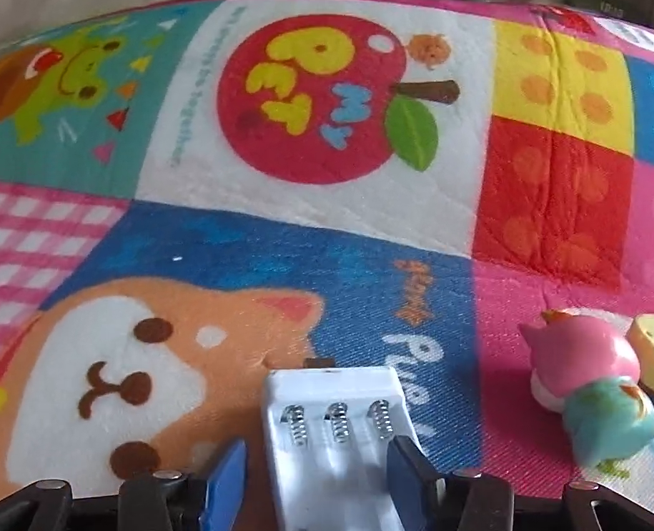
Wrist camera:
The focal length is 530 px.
(1) Tell me the distance from the camera to the spot at (120, 158).
Solution: 12.3in
(2) Which is nearest the camera out of the spot at (261, 139) and the spot at (608, 437)?
Solution: the spot at (608, 437)
(3) Checking: how far is the spot at (545, 291) from the spot at (469, 6)?
Solution: 8.7in
(4) Depth of the spot at (469, 6) from the viewer?
Solution: 14.0in
(5) What's the distance to the spot at (45, 502) from the camera position?
Solution: 3.0in
(6) Where along the depth axis is the spot at (545, 291), counting from the camera?
Solution: 11.0in
(7) Tell me the distance from the viewpoint to the spot at (278, 221).
Solution: 11.7in
(8) What distance separates the spot at (278, 221) from the spot at (120, 158)?
Solution: 4.3in
